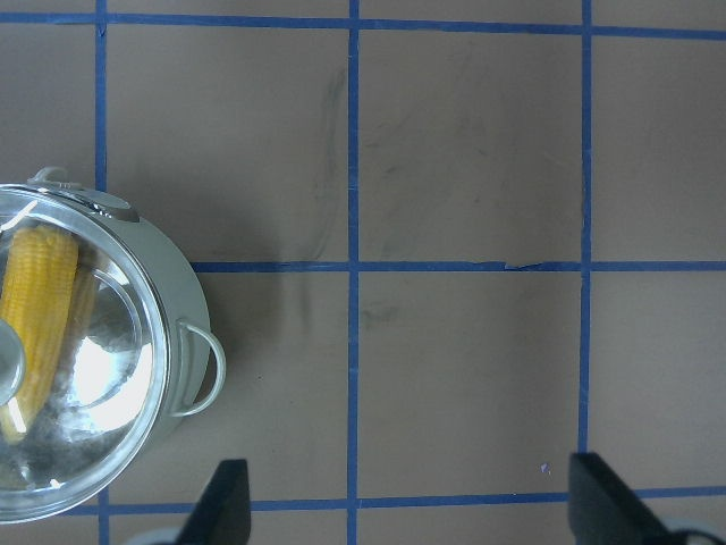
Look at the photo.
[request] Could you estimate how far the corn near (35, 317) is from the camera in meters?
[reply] 0.414
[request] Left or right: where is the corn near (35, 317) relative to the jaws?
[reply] left
